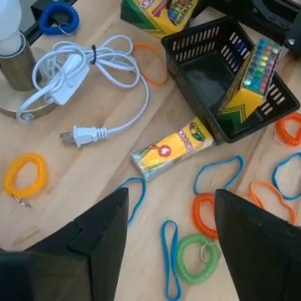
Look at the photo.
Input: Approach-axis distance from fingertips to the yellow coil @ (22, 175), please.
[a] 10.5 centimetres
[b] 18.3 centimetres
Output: b
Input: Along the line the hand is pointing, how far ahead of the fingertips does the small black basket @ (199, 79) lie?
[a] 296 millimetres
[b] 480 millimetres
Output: a
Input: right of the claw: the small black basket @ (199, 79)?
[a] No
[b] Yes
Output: b
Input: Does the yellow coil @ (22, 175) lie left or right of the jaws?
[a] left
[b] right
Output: a
